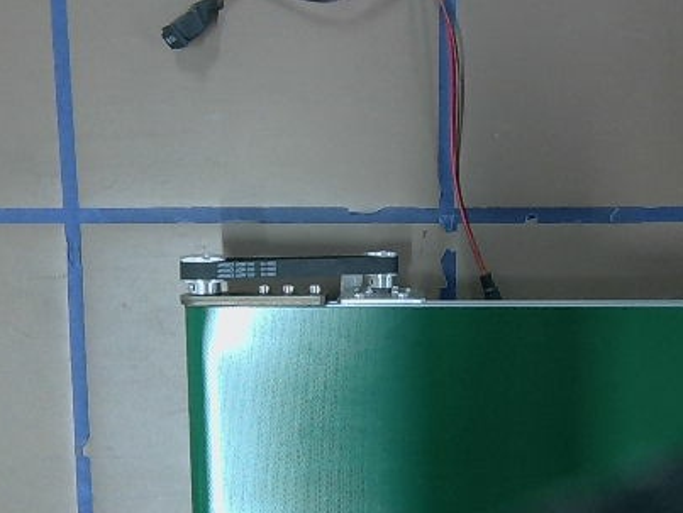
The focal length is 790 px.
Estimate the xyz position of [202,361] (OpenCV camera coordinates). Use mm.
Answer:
(-78, 59, 439)

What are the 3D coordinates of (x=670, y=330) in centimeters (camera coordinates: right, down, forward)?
(18.0, 4.1, 42.4)

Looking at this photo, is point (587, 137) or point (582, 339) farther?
point (587, 137)

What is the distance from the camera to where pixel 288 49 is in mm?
496

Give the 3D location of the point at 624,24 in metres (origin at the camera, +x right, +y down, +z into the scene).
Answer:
(0.173, -0.142, 0.484)

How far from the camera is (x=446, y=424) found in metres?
0.43

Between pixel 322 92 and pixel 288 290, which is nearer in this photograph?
pixel 288 290

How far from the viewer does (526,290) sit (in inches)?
19.59

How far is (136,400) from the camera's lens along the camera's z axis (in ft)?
1.70

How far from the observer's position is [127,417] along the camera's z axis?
1.699ft

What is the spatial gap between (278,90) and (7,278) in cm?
21.3

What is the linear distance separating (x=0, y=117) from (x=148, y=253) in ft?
0.41

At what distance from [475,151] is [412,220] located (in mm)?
58

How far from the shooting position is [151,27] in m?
0.50

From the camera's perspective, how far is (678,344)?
424 mm

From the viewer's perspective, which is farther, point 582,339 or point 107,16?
point 107,16

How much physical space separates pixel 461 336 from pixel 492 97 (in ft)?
0.52

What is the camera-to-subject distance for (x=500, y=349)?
0.43 metres

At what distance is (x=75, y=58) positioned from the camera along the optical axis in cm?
50.4

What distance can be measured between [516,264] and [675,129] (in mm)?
128

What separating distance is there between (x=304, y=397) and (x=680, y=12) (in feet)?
1.07
